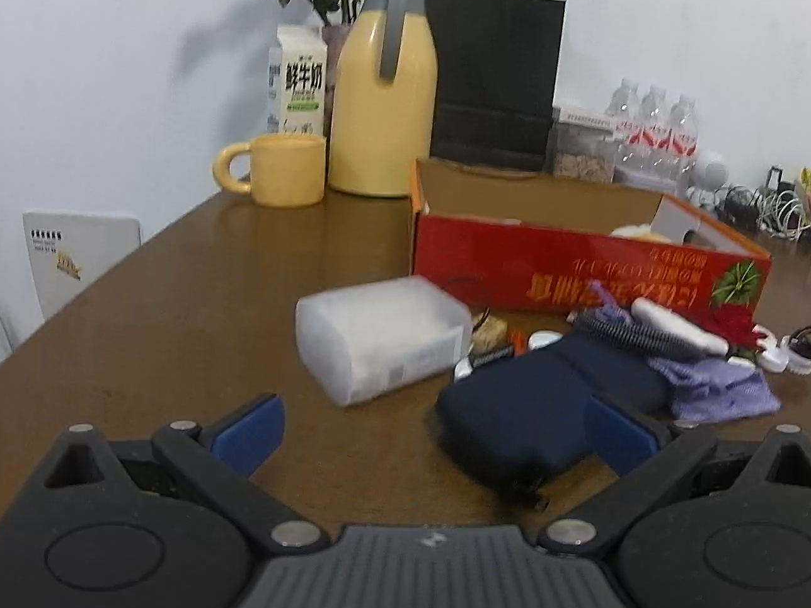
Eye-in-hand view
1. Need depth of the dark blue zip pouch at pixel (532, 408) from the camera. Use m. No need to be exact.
0.21m
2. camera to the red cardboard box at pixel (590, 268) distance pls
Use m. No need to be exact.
0.34m
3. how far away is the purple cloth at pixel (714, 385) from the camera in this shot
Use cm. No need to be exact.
24cm
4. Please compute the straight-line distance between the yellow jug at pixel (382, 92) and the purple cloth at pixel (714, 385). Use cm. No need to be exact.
49cm
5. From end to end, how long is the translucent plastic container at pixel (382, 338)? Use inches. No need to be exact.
4in
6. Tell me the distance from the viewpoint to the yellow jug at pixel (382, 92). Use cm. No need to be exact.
56cm
